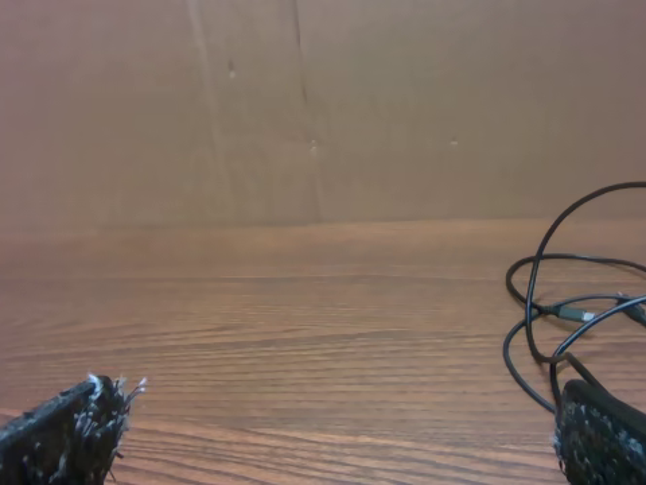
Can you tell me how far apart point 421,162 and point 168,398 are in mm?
419

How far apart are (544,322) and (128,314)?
0.43 meters

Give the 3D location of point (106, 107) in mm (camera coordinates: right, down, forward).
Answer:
(-318, -200, 657)

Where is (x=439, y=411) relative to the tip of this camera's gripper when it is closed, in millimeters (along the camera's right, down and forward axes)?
(81, 89, 220)

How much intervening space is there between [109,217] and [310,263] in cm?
39.8

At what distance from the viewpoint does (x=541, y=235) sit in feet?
1.76

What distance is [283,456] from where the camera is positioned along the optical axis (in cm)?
30.0

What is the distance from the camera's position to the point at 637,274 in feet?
1.43

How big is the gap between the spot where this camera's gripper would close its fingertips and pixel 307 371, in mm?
288

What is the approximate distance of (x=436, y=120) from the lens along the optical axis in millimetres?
563

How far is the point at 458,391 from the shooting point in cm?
32.9

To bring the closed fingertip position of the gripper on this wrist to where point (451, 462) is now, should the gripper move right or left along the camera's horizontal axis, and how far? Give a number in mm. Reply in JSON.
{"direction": "right", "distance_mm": 78}

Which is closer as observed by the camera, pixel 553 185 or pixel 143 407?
pixel 143 407

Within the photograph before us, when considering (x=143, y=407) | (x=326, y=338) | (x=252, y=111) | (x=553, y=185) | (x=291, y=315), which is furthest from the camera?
(x=252, y=111)

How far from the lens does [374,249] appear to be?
559 mm

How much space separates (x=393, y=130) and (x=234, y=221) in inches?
11.17

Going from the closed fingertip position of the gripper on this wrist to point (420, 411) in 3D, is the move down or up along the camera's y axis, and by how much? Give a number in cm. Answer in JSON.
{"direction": "down", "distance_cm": 9.0}

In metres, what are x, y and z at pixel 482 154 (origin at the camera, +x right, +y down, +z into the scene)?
(0.212, -0.117, 0.568)

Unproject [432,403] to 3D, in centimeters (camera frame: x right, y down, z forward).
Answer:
(8.2, 12.0, 32.2)

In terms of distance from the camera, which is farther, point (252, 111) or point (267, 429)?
point (252, 111)

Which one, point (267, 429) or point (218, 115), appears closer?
point (267, 429)

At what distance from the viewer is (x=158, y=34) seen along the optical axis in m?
0.60

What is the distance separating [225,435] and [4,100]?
2.172 feet

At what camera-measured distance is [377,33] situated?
21.05 inches

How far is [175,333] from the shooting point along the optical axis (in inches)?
17.61

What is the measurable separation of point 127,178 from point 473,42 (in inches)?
21.38

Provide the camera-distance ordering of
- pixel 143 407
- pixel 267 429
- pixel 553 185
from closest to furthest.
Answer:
pixel 267 429 < pixel 143 407 < pixel 553 185
